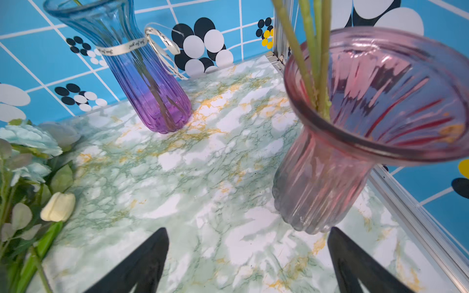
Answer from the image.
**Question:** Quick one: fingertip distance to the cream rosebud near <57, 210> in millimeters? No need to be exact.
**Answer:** 352 millimetres.

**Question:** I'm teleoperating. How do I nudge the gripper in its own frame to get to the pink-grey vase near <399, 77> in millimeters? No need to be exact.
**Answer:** Right by 105 millimetres; up by 75 millimetres; forward by 57 millimetres.

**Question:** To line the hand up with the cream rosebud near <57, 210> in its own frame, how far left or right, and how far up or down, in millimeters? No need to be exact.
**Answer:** Left by 305 millimetres; down by 122 millimetres.

